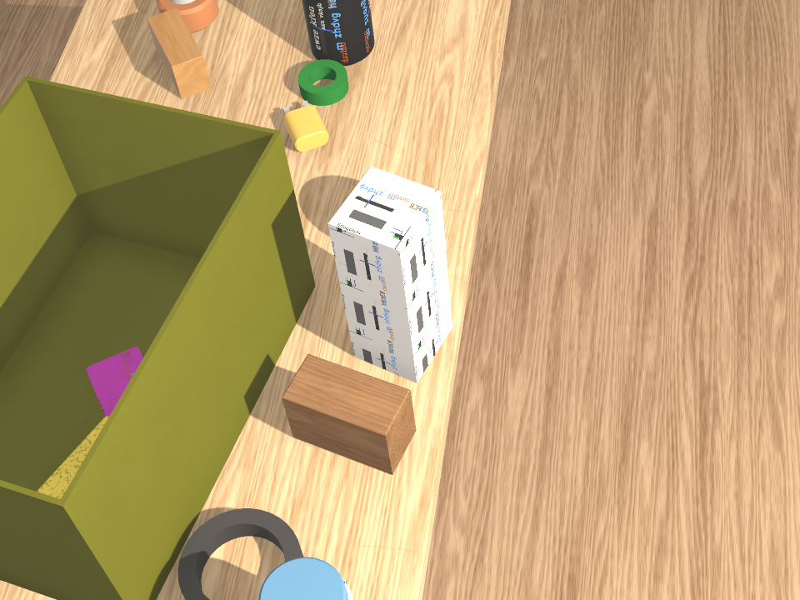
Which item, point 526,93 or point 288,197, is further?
point 526,93

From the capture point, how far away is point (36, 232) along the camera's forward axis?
121.5 cm

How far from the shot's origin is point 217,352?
1.060 metres

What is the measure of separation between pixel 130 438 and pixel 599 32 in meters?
1.767

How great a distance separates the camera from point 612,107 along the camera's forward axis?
2.348 metres

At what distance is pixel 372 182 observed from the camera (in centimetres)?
105.9

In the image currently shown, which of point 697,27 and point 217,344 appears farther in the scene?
point 697,27

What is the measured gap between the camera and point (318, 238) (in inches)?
50.67

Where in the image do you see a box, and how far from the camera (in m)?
(393, 272), 1.041 m

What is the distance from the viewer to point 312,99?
1400 millimetres

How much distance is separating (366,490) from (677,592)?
819 millimetres

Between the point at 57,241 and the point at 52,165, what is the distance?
8.3 centimetres

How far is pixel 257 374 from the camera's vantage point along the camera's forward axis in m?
1.157

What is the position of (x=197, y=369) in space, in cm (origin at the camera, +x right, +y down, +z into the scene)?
(-16.7, 5.8, 102.9)

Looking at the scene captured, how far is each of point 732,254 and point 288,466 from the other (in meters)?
1.214

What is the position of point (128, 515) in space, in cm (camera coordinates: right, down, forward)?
(-21.2, 16.8, 97.1)

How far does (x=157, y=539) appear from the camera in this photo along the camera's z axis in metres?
1.032

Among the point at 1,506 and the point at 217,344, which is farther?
the point at 217,344
